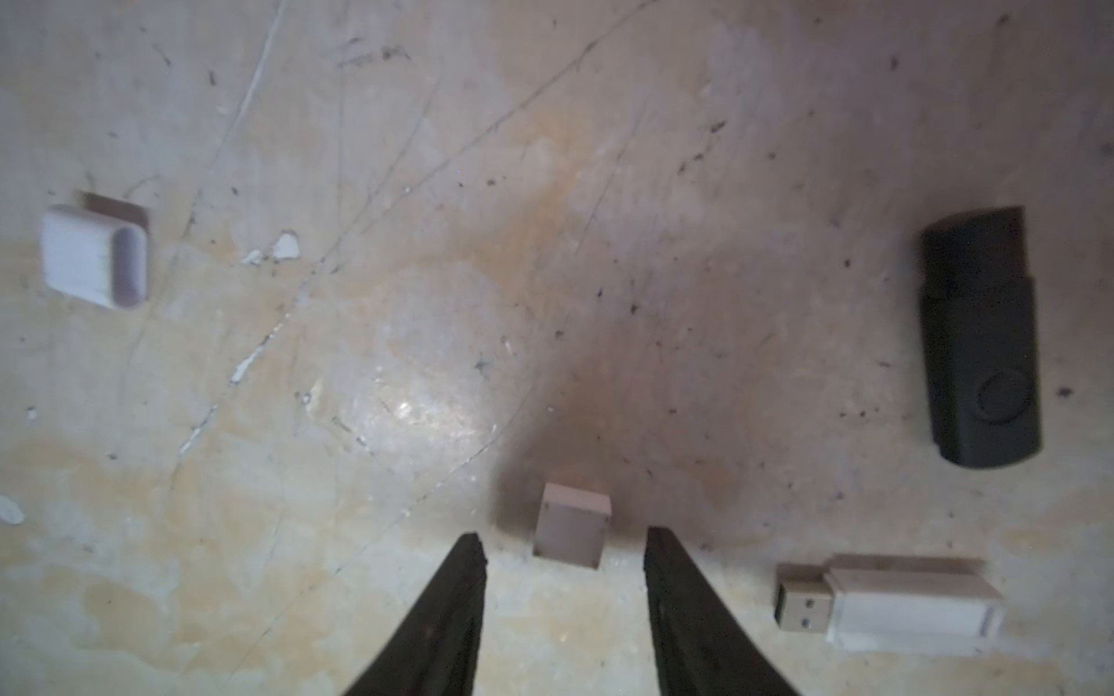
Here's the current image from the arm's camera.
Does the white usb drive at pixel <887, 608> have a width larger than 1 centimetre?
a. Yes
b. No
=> a. Yes
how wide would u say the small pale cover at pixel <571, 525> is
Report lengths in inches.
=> 0.7 inches
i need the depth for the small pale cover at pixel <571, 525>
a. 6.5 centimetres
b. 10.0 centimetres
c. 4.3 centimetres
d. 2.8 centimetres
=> b. 10.0 centimetres
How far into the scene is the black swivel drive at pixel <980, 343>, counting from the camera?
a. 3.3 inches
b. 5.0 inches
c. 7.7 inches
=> a. 3.3 inches
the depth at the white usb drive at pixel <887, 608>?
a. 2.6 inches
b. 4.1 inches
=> b. 4.1 inches
